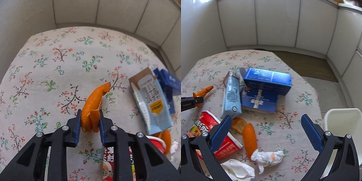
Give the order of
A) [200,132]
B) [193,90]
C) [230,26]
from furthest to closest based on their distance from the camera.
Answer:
1. [230,26]
2. [193,90]
3. [200,132]

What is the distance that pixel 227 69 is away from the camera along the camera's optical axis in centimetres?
27.5

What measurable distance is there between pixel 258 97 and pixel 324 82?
0.645m

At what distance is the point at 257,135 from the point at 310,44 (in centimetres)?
93.4

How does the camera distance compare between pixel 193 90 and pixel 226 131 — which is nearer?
pixel 226 131

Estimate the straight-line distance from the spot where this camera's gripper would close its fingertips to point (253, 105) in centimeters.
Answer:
6.5

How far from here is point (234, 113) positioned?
14.7 cm

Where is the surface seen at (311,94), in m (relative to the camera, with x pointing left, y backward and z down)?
(-0.115, -0.230, 0.011)

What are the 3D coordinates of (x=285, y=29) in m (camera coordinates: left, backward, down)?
(-0.145, -0.658, -0.581)

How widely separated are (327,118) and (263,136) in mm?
163

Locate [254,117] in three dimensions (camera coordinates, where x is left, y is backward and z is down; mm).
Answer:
(39, -186, 61)

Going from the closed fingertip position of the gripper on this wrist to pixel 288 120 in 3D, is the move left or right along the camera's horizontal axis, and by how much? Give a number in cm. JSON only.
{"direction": "right", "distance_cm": 4.4}

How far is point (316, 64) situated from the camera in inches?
30.65

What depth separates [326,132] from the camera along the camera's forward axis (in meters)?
0.063

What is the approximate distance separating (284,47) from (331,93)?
2.114 ft

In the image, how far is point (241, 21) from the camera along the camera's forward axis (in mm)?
603

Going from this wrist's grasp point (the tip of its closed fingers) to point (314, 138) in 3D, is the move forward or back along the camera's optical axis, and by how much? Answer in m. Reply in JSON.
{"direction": "back", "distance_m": 0.060}

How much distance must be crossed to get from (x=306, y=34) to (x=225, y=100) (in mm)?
889

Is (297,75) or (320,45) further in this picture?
(320,45)

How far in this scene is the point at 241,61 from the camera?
0.306 metres

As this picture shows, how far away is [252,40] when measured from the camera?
78.0 cm

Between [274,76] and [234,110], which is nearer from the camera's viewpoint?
[234,110]

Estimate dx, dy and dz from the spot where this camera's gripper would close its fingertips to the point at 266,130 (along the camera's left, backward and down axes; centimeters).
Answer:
(0.5, -4.0, 4.7)

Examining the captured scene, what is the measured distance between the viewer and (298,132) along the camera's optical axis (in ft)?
0.543

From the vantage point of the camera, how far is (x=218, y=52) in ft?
2.402

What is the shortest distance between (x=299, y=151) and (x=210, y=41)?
957mm

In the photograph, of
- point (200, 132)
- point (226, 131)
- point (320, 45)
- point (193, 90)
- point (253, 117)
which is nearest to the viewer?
point (226, 131)
